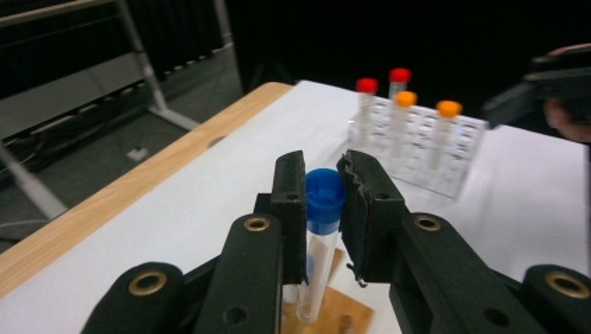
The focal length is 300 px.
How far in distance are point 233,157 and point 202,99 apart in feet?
5.255

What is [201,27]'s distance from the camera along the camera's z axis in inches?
91.97

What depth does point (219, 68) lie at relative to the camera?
231.1cm

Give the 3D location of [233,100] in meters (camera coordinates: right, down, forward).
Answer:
(-0.388, -0.418, 1.894)

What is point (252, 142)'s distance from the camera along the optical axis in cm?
50.7

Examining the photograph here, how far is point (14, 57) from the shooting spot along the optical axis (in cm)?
133.0

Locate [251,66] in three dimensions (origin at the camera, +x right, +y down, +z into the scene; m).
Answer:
(-0.227, -0.526, 1.563)

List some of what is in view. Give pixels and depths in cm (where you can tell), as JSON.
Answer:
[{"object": "blue-capped tube", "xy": [319, 235], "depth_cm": 9.9}, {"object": "clear rack", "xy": [425, 149]}]

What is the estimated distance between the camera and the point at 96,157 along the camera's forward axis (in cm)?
155.1

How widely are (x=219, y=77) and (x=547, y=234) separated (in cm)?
215.9

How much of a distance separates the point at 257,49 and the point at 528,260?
1442 millimetres

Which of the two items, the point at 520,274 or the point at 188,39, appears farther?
the point at 188,39

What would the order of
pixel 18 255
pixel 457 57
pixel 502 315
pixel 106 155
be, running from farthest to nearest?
pixel 106 155
pixel 457 57
pixel 18 255
pixel 502 315

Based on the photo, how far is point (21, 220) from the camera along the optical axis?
1238 millimetres

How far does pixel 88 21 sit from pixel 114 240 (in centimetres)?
160.6

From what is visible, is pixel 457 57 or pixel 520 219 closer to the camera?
pixel 520 219

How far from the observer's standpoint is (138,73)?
170.2 centimetres

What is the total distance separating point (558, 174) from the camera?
40.4 centimetres
